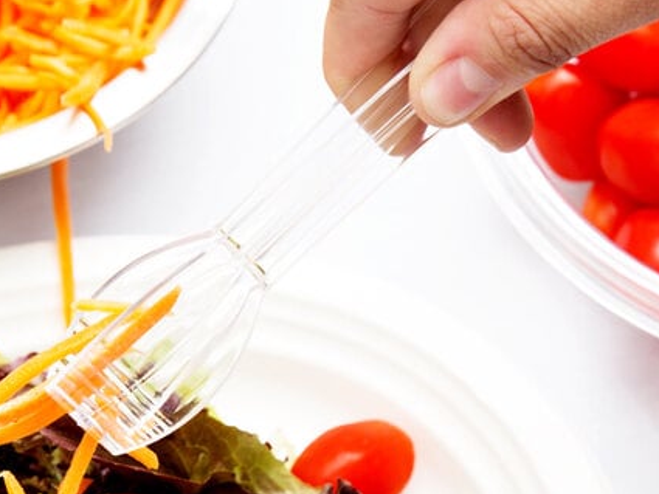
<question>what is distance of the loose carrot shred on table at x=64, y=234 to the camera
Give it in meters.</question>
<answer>Its depth is about 0.489 meters.</answer>
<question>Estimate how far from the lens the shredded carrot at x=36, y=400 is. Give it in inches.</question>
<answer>Around 16.6 inches.</answer>
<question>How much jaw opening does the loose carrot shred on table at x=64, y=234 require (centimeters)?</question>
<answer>0.4 centimeters or so.</answer>
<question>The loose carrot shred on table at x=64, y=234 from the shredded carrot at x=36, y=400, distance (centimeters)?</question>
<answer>7.5 centimeters</answer>
